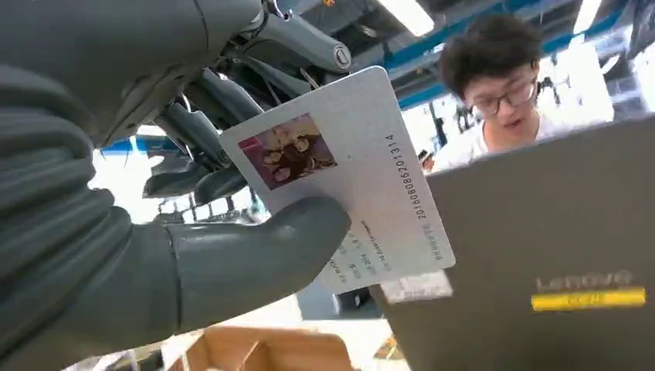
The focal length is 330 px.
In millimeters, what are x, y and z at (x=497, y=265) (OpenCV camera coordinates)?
(143, 65, 291)

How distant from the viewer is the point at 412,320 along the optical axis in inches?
13.52

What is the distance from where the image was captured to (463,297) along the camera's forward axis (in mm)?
314

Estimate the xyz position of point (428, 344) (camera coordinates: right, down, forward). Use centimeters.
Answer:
(9.9, 16.2, 35.0)

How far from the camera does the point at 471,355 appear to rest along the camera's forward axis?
338 mm

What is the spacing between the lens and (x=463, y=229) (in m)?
0.288

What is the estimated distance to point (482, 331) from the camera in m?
0.322

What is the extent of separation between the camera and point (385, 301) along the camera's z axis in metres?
0.344

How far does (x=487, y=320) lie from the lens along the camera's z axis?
0.315 metres

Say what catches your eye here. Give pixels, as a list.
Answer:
- white photo card (347,186)

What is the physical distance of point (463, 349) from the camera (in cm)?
33.8
